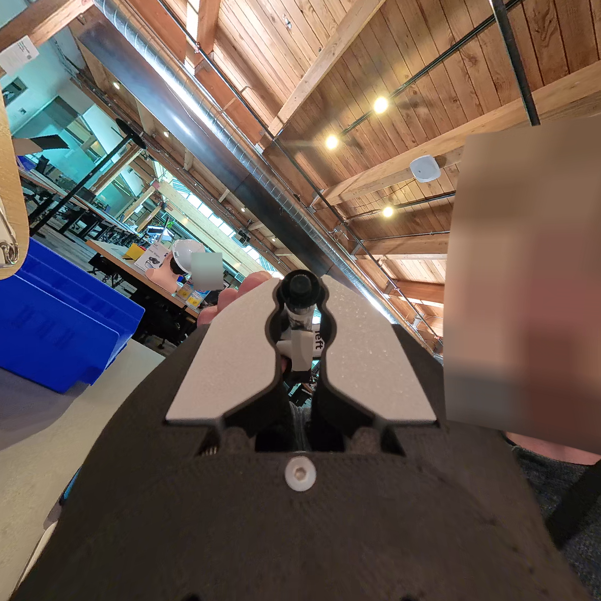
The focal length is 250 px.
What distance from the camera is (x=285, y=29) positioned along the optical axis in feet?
8.298

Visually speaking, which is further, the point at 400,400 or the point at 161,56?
the point at 161,56

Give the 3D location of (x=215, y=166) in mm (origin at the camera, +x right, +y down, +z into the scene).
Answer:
(-1318, -2092, 3924)

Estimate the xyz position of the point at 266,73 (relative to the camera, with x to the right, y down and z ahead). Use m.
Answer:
(-0.421, -2.813, 3.123)

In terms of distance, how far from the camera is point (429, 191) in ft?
10.065

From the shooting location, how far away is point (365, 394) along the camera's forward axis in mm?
68

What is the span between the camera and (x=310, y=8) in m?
2.242

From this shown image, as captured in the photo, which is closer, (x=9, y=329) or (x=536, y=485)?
(x=536, y=485)

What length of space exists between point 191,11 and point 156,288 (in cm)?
308.6

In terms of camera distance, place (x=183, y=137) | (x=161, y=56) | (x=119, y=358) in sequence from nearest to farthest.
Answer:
(x=119, y=358) < (x=161, y=56) < (x=183, y=137)

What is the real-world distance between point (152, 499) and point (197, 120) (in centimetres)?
474.4

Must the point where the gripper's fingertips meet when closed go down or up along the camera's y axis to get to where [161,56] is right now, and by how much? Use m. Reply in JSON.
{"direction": "up", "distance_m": 2.864}

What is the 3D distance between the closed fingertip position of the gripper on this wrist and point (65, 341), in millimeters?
342

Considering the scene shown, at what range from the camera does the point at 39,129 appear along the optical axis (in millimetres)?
4917

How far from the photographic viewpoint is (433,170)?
90.54 inches

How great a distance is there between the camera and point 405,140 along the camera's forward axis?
8.932ft

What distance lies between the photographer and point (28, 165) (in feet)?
9.089

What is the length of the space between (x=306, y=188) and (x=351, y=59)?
199.2 centimetres

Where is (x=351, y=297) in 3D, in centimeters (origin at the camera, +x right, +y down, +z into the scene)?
(2.2, -0.1, 10.7)

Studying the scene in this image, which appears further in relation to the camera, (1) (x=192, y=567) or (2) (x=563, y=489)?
(2) (x=563, y=489)

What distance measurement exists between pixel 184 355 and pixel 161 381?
0.035ft

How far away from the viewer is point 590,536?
20.5 centimetres

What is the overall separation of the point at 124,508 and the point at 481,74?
2.892 metres

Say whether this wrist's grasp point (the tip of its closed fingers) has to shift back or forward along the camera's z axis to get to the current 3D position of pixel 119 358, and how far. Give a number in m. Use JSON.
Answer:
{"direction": "forward", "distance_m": 0.361}

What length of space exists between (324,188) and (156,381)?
467.0 centimetres

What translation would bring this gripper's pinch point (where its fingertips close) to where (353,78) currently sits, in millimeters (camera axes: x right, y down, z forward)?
(530, -2194, 2363)

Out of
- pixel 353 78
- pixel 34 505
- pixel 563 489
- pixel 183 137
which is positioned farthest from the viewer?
pixel 183 137
